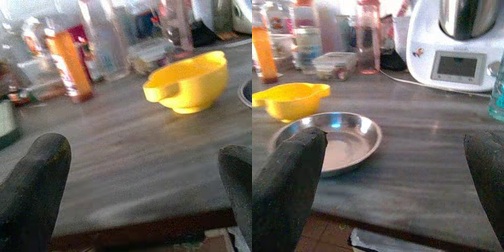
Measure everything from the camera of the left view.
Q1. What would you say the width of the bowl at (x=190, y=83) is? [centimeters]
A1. 10.2 cm.

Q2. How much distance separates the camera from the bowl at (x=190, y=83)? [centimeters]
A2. 26.0 cm.

